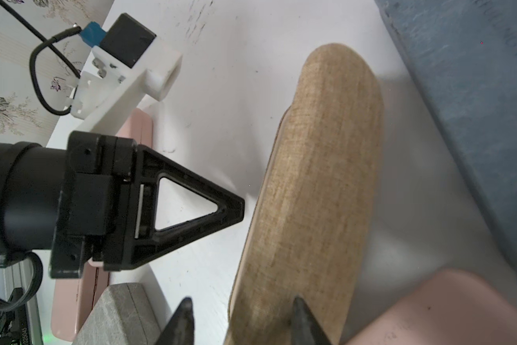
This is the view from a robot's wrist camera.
**Question:** Report fingertip-to-grey case located at (494,0) range.
**Answer:** Roughly 16.3cm.

**Question:** How far away from the viewer does the pink case located at (76,293) sit?
**Answer:** Somewhere near 28.6cm.

**Question:** how far is the pink case located at (76,293) off the gripper centerline, left or right?
**Answer:** 17.3cm left.

